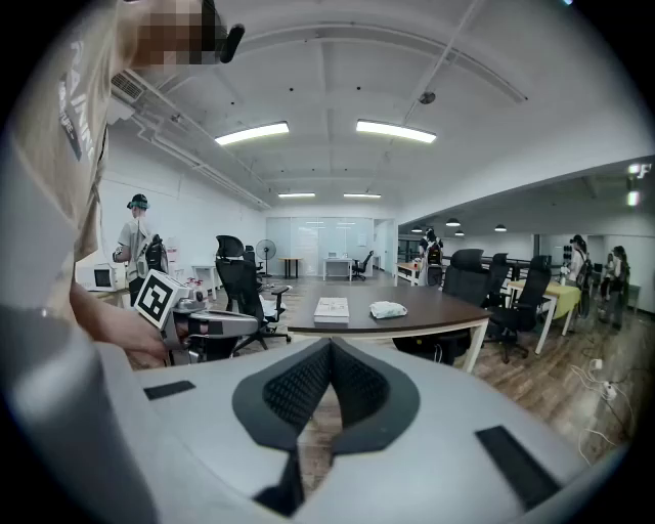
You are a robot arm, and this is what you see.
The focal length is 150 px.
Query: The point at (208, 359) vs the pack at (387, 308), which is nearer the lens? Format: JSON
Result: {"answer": "point at (208, 359)"}
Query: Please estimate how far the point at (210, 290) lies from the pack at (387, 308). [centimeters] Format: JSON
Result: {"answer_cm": 401.9}
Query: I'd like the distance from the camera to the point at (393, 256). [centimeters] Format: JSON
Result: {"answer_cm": 580.0}
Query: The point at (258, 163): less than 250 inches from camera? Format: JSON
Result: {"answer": true}
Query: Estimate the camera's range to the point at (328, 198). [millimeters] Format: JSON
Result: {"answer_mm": 5760}
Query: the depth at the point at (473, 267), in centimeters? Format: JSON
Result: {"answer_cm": 92.2}
